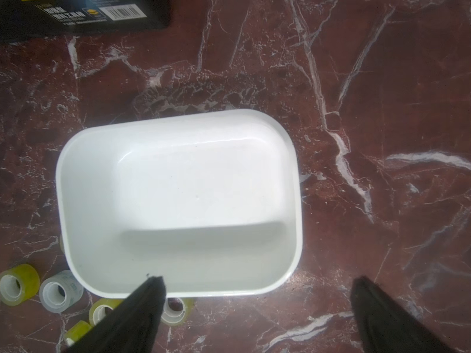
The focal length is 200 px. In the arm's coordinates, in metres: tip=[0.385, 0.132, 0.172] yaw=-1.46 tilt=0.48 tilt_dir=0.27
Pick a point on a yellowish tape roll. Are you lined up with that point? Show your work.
Yellowish tape roll: pixel (70, 336)
Spot straight below the gripper: (268, 217)
Error right in the picture ~ -0.257 m
Error up in the picture ~ -0.147 m
Picture right, in the arm's axes = (cos(yaw), sin(yaw)) = (cos(-1.46), sin(-1.46)) = (0.111, -0.994)
Picture up, in the arm's axes = (-sin(yaw), cos(yaw)) = (0.994, 0.111)
Move = error right * picture right + error up * picture up = -0.257 * (0.111, -0.994) + (-0.147) * (0.994, 0.111) = (-0.175, 0.239) m
Target = tip + move = (0.385, 0.132) + (-0.175, 0.239) = (0.210, 0.371) m
Distance to move = sqrt((-0.175)**2 + 0.239**2) = 0.296 m
Lined up (within 0.02 m)? 0.296 >= 0.02, so no
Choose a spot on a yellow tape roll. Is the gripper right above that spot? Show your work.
Yellow tape roll: pixel (97, 313)
Spot straight below the gripper: (268, 217)
Error right in the picture ~ -0.228 m
Error up in the picture ~ -0.124 m
Picture right, in the arm's axes = (cos(yaw), sin(yaw)) = (cos(-1.46), sin(-1.46)) = (0.111, -0.994)
Picture up, in the arm's axes = (-sin(yaw), cos(yaw)) = (0.994, 0.111)
Move = error right * picture right + error up * picture up = -0.228 * (0.111, -0.994) + (-0.124) * (0.994, 0.111) = (-0.149, 0.213) m
Target = tip + move = (0.385, 0.132) + (-0.149, 0.213) = (0.236, 0.345) m
Distance to move = sqrt((-0.149)**2 + 0.213**2) = 0.260 m
Lined up (within 0.02 m)? 0.260 >= 0.02, so no
